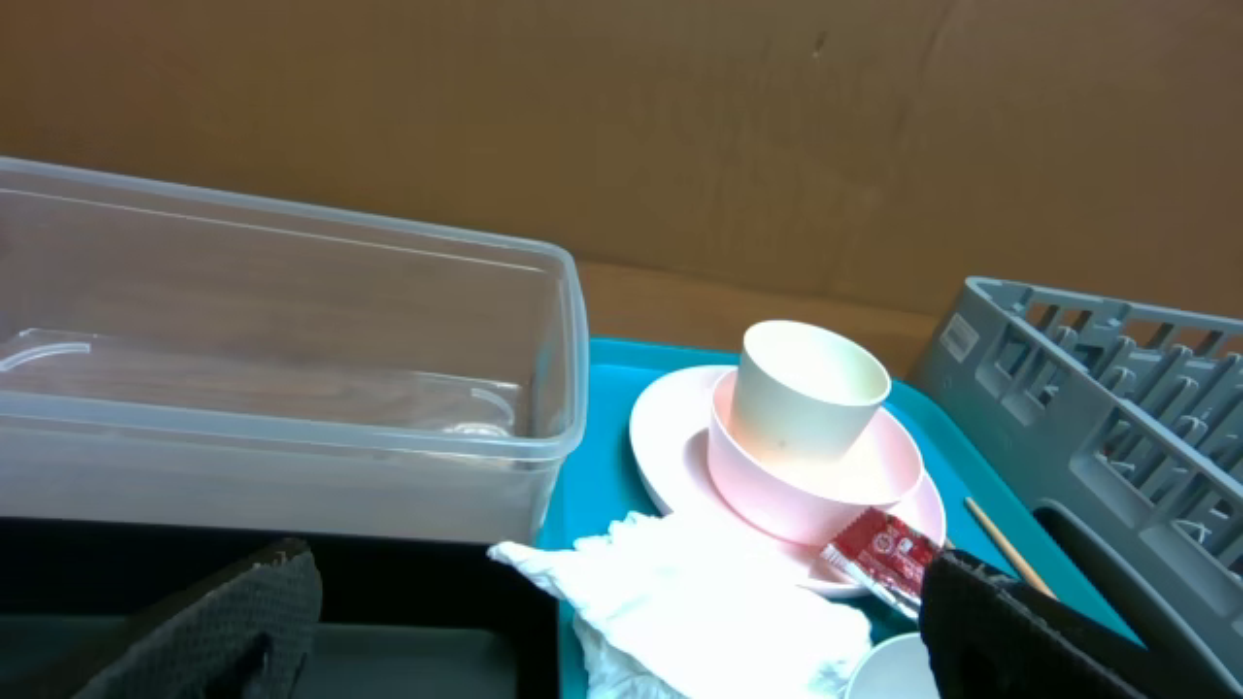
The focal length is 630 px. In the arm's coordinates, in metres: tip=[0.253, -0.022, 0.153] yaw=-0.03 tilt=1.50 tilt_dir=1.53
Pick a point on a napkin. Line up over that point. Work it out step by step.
Napkin: pixel (678, 595)
Where the gripper would land: below the picture
Error right in the picture ≈ 0.049 m
Error up in the picture ≈ 0.097 m
Picture right, in the arm's axes = (cos(yaw), sin(yaw)) = (cos(-0.03), sin(-0.03)) = (1.000, -0.030)
Picture up, in the arm's axes = (-sin(yaw), cos(yaw)) = (0.030, 1.000)
Move = error right * picture right + error up * picture up = 0.049 * (1.000, -0.030) + 0.097 * (0.030, 1.000) = (0.052, 0.096) m
Target = tip + move = (0.253, -0.022) + (0.052, 0.096) = (0.305, 0.074) m
Length of the move = sqrt(0.052^2 + 0.096^2) = 0.109 m
Lined up before the move (within 0.02 m)? 0.109 >= 0.02, so no
